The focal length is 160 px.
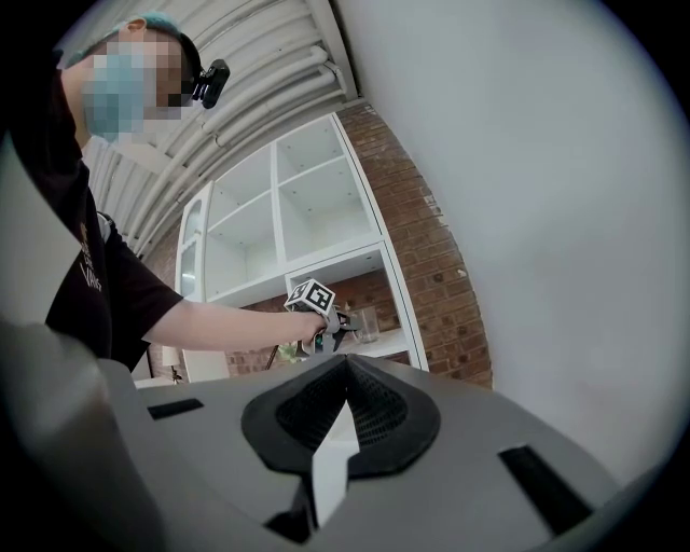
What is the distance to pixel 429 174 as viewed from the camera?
2.084 feet

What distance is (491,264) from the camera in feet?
1.43

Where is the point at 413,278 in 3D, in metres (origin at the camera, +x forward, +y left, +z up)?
(0.654, -0.281, -0.017)

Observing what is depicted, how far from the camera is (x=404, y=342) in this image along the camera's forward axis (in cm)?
35.8

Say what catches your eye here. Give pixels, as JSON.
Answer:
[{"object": "cup", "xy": [367, 325]}]

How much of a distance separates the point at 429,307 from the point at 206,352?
112.6 centimetres

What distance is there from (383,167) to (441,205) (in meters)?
0.38

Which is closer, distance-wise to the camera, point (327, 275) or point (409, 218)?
point (327, 275)

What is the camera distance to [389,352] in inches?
13.73

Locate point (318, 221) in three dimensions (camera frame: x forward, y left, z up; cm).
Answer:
(73.2, 12.9, 24.8)

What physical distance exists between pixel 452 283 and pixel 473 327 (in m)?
0.21

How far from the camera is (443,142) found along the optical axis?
439 millimetres

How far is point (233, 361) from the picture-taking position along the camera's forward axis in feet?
2.74

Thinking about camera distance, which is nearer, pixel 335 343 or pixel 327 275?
pixel 335 343

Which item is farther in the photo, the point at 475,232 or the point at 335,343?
the point at 475,232

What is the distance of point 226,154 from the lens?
1.01 meters

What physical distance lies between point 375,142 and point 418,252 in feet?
2.41

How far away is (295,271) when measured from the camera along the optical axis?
44.5cm
